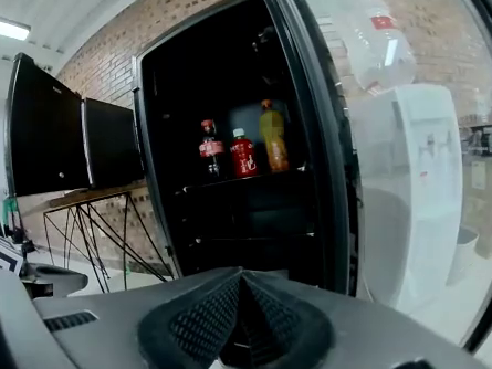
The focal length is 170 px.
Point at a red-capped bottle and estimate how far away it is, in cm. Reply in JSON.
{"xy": [211, 151], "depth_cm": 39.3}
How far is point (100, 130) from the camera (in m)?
0.669
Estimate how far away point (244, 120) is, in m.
0.544
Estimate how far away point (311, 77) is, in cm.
16.7
